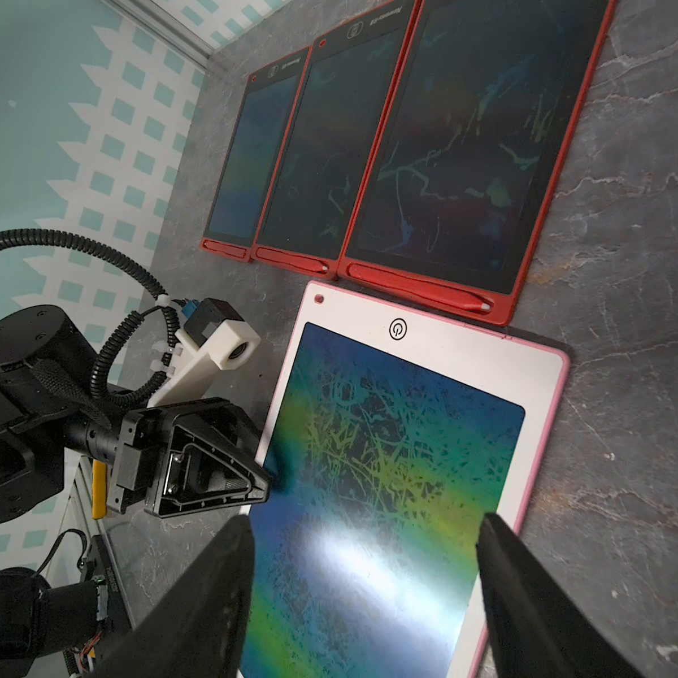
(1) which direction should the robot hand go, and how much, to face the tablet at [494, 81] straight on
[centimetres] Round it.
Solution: right 8 centimetres and up 11 centimetres
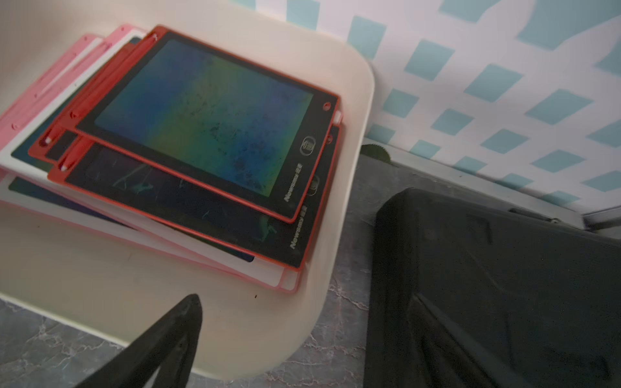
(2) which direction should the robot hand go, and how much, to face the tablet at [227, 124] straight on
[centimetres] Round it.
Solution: left 8 centimetres and up 5 centimetres
